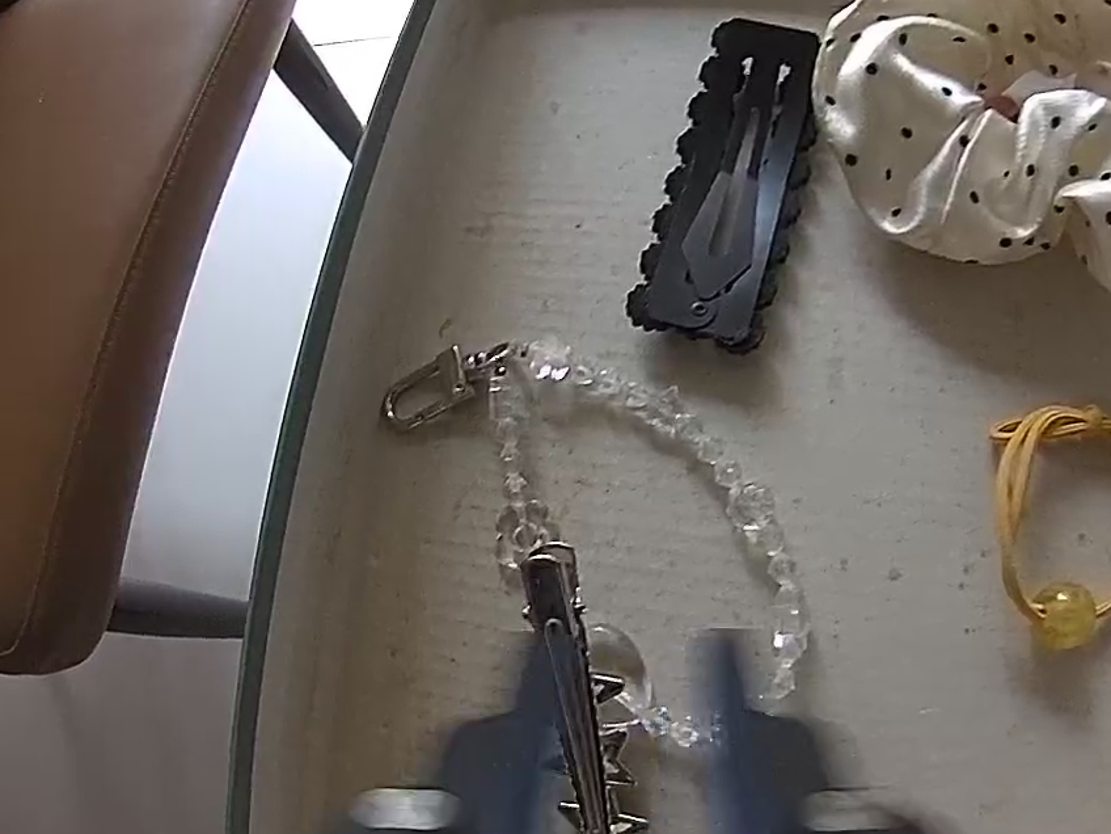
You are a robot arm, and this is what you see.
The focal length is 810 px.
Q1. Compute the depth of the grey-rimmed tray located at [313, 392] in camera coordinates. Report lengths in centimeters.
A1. 13.8cm.

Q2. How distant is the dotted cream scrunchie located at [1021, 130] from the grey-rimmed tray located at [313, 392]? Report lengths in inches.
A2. 5.8in.

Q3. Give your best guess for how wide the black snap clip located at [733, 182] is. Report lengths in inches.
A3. 1.1in.

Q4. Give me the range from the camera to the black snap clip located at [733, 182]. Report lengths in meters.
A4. 0.165m.

